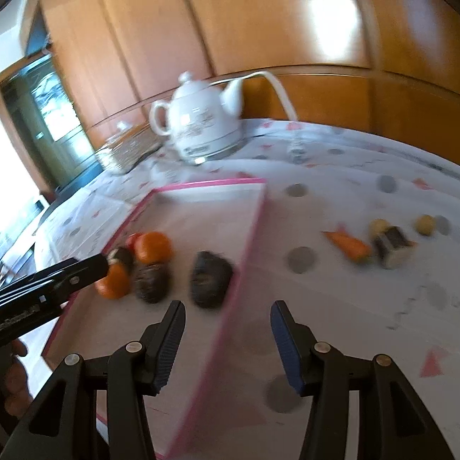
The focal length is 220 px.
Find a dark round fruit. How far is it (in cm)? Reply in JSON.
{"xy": [211, 280], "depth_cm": 17.5}
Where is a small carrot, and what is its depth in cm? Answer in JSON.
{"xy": [348, 245], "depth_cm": 18.5}
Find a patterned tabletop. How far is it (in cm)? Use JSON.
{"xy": [391, 301], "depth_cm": 14.8}
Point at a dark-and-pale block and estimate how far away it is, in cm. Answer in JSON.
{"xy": [392, 247], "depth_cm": 15.3}
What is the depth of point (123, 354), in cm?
6.5
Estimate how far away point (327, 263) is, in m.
0.191
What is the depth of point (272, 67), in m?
0.339
